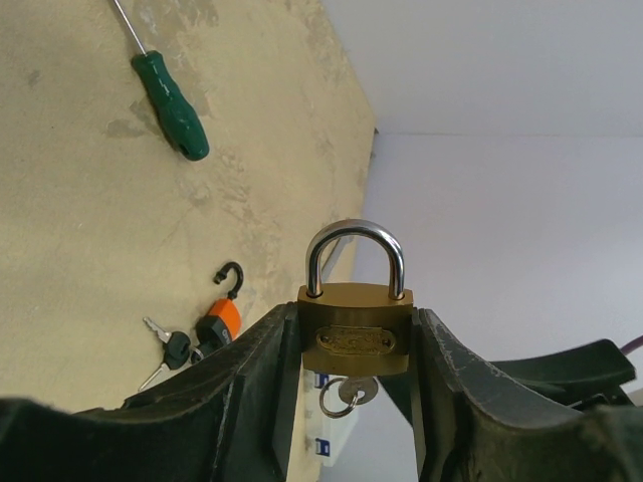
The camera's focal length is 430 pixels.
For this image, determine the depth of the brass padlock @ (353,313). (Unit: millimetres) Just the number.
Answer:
129
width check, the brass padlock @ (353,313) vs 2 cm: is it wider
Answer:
yes
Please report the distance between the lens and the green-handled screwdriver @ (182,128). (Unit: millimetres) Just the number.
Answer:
339
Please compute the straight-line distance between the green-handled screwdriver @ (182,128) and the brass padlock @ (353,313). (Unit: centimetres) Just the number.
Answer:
28.1
